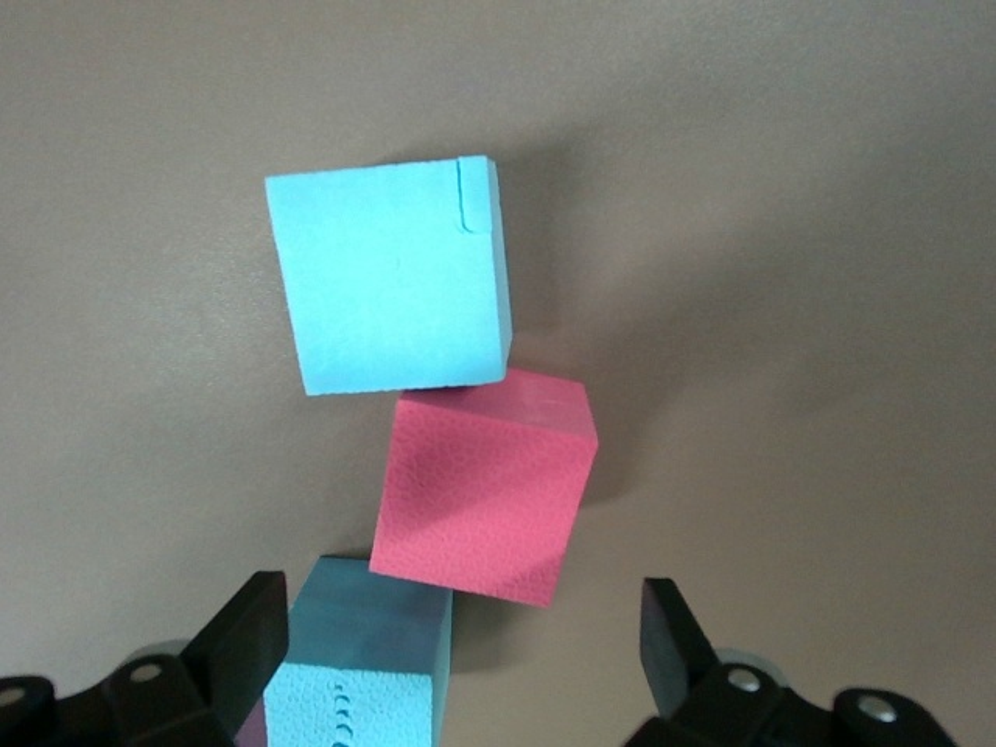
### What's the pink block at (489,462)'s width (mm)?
58 mm

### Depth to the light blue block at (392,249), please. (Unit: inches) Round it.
6 in

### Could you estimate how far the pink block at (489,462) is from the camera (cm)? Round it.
18 cm

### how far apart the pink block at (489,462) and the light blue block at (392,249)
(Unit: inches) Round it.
3 in

